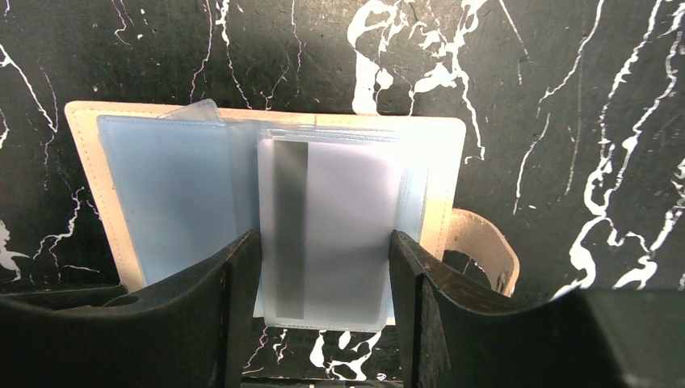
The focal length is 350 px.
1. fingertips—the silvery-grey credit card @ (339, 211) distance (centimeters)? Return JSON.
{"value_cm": 1.4}
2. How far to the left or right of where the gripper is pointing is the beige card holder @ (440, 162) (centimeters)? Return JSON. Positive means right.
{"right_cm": 5.3}
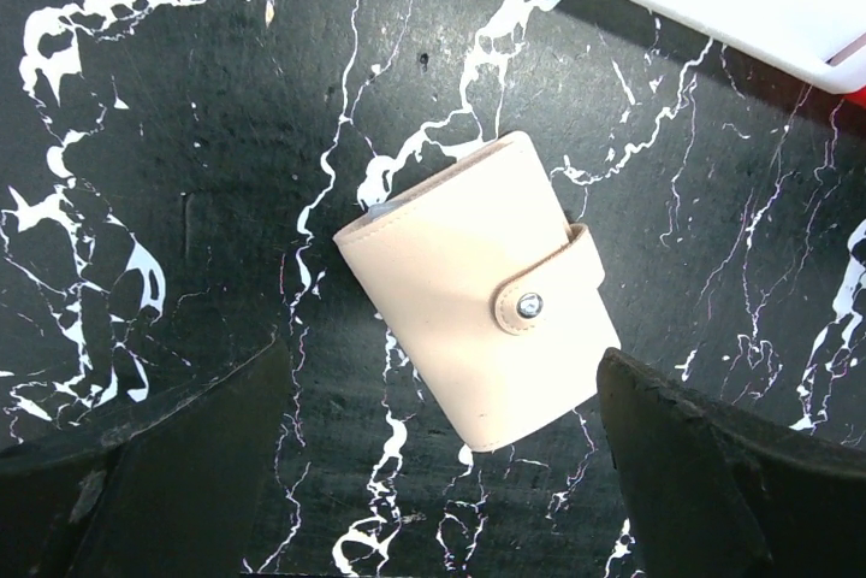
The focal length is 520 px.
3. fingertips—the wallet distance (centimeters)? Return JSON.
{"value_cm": 4.0}
